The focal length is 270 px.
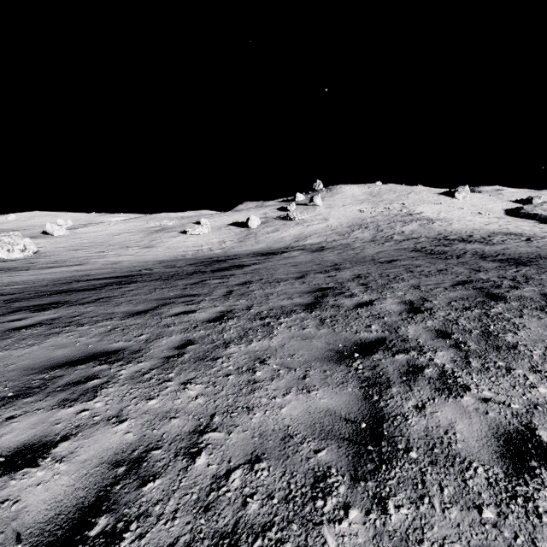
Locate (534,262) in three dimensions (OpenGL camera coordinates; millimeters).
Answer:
(10024, 410, -10500)

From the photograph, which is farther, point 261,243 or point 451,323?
point 261,243

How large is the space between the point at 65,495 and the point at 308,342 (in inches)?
124

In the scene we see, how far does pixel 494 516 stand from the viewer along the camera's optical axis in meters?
1.69

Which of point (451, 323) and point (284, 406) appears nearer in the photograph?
point (284, 406)

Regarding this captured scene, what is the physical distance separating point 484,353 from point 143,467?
4141mm

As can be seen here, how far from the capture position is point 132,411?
2832 mm

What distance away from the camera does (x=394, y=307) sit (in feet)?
19.4

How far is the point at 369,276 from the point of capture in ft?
32.0

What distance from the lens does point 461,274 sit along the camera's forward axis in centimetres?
905

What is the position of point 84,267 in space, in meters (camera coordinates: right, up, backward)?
(-16.45, 0.56, -23.77)

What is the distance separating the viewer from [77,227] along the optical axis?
5112 cm

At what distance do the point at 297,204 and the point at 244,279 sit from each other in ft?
174

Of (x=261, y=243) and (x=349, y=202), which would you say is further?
(x=349, y=202)

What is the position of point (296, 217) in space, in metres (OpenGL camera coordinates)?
(3.92, 9.68, -47.28)

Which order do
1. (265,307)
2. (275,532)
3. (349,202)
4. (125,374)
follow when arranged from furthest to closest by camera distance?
(349,202) → (265,307) → (125,374) → (275,532)

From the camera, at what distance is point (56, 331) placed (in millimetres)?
5453

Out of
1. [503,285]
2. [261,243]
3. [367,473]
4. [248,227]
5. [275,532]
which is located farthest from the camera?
[248,227]

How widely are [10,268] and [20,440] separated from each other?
29.6 meters

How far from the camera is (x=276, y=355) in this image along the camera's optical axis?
3912 millimetres

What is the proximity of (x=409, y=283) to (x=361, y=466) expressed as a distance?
23.4 ft

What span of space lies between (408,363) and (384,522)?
6.94 ft

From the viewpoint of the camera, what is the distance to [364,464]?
210 centimetres
